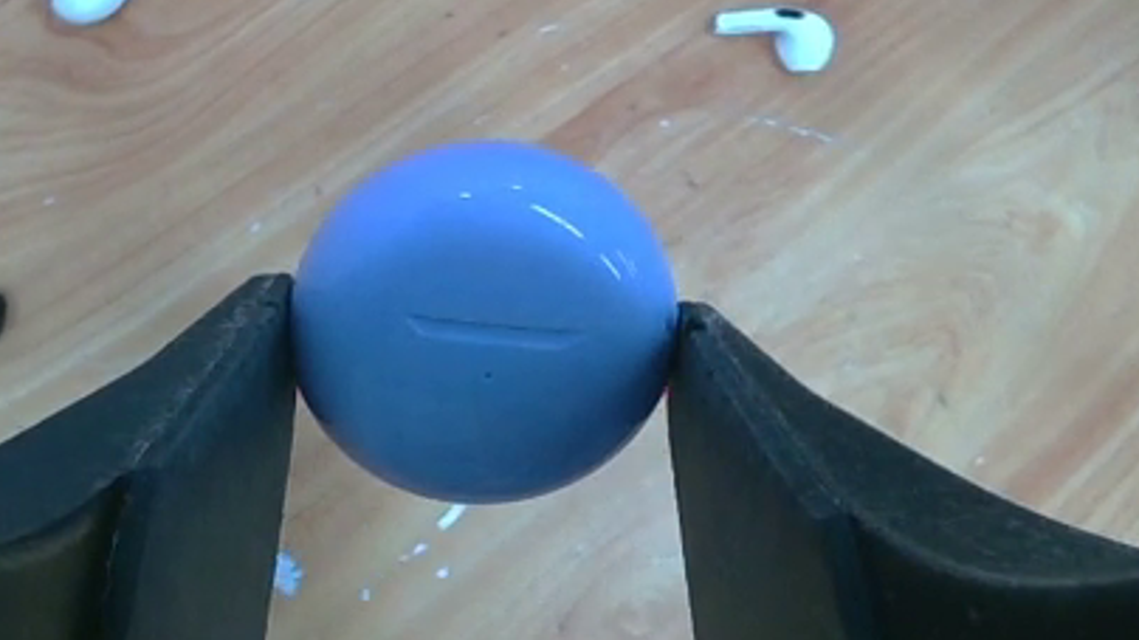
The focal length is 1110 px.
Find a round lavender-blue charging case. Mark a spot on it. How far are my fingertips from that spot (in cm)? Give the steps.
Where the fingertips would meet: at (482, 319), depth ≈ 14.9 cm
Round lavender-blue charging case: at (480, 303), depth ≈ 12.9 cm
Forward = object depth - fingertip depth = 12.9 - 14.9 = -2.0 cm
Right of the fingertips ≈ 0.0 cm
Down from the fingertips ≈ -0.4 cm
Distance = √(forward² + right² + down²) = √((-2.0)² + 0.0² + (-0.4)²) = 2.0 cm
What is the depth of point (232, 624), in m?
0.111
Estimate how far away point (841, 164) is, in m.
0.303
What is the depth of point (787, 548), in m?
0.088
